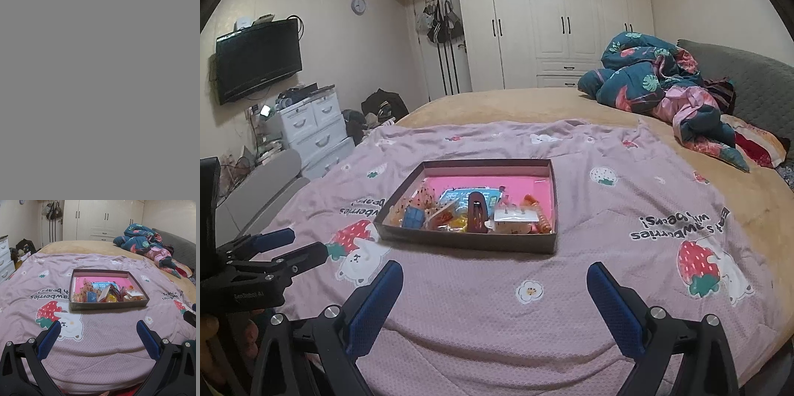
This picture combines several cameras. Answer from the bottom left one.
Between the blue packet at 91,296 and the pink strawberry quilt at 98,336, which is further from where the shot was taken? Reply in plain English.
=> The blue packet.
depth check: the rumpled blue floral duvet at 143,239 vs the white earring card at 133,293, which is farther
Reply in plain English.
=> The rumpled blue floral duvet.
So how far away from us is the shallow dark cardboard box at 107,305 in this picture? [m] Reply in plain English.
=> Around 0.301 m.
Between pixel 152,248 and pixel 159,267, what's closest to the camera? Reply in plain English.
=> Pixel 159,267.
